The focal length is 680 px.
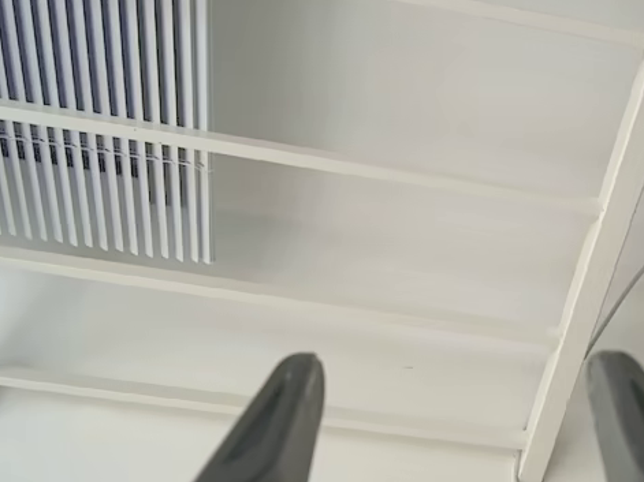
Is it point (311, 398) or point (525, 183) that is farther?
point (525, 183)

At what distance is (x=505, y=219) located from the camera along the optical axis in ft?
3.31

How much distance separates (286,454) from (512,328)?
31.29 inches

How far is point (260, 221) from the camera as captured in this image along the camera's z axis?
1079 mm

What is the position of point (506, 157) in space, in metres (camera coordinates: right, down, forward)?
(0.278, -0.125, 0.985)

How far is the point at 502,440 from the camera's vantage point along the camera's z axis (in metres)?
0.92

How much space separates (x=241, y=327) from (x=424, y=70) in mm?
463

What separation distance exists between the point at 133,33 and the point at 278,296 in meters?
0.34

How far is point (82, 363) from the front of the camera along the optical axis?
3.365 feet

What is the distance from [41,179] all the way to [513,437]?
71.5 cm

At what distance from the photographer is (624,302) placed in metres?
0.99

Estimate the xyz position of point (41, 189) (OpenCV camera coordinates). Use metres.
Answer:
(-0.342, -0.061, 0.911)

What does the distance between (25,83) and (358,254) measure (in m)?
0.49

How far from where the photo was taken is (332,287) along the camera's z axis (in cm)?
105.0

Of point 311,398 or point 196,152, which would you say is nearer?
point 311,398

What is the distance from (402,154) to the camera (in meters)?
1.01

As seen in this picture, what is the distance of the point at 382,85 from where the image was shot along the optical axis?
0.98 meters

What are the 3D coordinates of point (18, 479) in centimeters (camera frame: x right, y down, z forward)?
(-42.2, 33.9, 98.3)

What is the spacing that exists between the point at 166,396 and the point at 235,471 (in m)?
0.94

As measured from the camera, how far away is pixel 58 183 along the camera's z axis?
0.91m
